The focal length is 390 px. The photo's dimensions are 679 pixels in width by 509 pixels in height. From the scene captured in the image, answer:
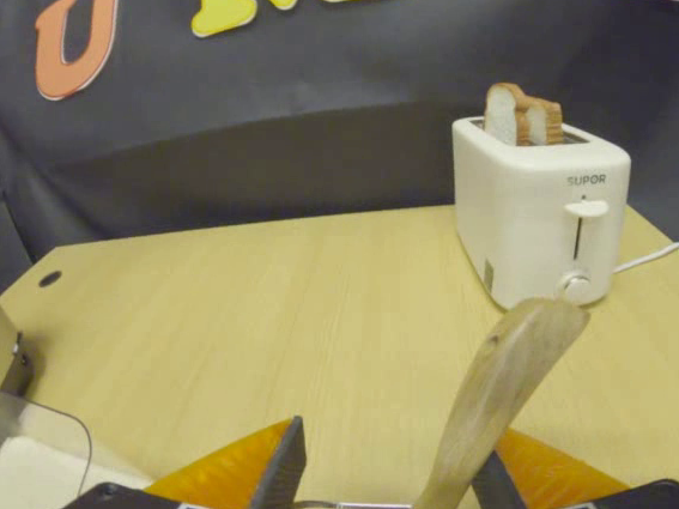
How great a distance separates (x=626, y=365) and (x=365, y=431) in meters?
0.206

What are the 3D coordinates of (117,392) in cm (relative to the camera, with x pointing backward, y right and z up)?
(-31.6, -21.8, -14.4)

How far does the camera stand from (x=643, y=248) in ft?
1.181

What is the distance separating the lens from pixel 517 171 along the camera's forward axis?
248 mm

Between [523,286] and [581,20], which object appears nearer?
[523,286]

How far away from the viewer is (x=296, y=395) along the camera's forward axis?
0.284 m

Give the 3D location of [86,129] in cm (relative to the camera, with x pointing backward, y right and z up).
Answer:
(-61.6, -49.4, 28.0)

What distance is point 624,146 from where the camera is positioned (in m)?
0.420

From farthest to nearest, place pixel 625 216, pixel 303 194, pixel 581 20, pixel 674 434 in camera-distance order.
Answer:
1. pixel 303 194
2. pixel 625 216
3. pixel 581 20
4. pixel 674 434

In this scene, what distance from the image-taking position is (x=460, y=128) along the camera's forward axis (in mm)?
368

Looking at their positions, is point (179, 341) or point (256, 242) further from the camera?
point (256, 242)

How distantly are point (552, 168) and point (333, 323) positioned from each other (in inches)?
9.47

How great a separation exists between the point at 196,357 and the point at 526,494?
329 mm

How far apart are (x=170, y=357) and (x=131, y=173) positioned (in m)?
0.452

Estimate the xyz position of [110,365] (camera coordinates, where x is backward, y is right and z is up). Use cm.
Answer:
(-35.4, -24.7, -12.8)

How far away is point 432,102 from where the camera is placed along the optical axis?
17.87 inches

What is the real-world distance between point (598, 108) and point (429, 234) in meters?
0.301

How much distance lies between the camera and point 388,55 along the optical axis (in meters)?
0.433

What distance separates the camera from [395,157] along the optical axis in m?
0.518

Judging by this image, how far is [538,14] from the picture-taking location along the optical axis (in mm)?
345

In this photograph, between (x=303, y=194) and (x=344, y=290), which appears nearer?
(x=344, y=290)

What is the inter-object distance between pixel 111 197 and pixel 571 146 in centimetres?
75.7

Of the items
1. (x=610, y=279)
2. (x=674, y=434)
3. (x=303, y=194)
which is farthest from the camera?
(x=303, y=194)
